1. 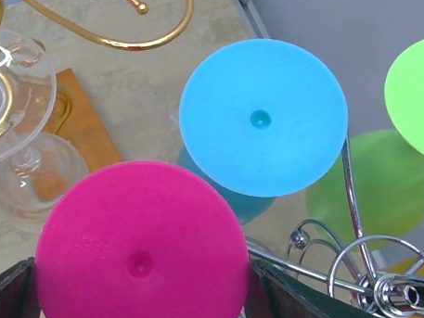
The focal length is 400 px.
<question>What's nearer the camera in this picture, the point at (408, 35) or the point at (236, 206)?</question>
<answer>The point at (236, 206).</answer>
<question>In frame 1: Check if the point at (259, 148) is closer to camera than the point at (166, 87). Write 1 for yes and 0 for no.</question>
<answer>1</answer>
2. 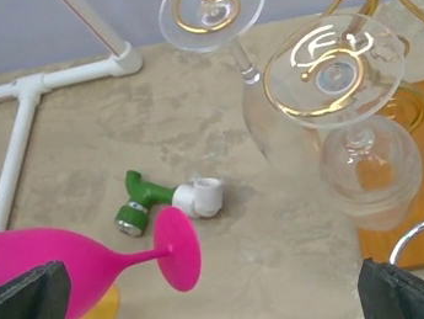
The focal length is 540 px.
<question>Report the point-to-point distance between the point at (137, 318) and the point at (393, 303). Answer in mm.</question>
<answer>Approximately 565 millimeters.</answer>
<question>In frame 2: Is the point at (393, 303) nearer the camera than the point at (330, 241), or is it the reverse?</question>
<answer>The point at (393, 303).</answer>
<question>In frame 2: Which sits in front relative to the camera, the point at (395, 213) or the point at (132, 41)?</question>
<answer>The point at (395, 213).</answer>
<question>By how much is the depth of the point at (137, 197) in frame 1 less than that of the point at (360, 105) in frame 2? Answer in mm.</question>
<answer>122 millimeters.</answer>
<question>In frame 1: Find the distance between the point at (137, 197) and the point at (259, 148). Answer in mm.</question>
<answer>Approximately 70 millimeters.</answer>
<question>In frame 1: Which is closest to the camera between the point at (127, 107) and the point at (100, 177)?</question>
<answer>The point at (100, 177).</answer>
